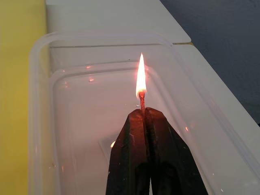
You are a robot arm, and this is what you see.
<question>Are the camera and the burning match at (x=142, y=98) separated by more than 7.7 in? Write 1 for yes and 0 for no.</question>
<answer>0</answer>
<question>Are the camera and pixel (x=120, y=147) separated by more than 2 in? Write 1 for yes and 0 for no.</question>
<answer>1</answer>
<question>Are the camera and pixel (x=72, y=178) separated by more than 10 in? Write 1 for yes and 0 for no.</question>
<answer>0</answer>
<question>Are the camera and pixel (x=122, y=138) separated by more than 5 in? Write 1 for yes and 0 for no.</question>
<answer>0</answer>
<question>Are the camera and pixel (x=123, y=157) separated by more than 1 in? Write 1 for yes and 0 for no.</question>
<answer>1</answer>
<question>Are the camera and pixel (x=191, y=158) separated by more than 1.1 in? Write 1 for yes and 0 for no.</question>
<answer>1</answer>
